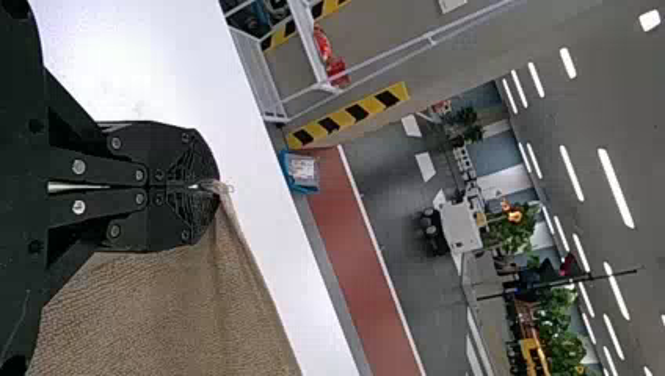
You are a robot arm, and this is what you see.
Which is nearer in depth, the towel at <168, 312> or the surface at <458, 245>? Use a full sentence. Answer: In the comparison between the towel at <168, 312> and the surface at <458, 245>, the closer to the camera is the towel at <168, 312>.
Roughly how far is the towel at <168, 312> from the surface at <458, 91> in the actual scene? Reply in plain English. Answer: Straight-line distance, the towel at <168, 312> to the surface at <458, 91>: 8.0 feet.
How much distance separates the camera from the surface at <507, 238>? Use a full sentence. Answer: From the lens, the surface at <507, 238> is about 26.1 feet away.
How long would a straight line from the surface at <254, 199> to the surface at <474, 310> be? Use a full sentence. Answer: The segment joining the surface at <254, 199> and the surface at <474, 310> has a length of 22.1 feet.
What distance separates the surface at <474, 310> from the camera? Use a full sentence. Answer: The estimated depth of the surface at <474, 310> from the camera is 20.1 feet.
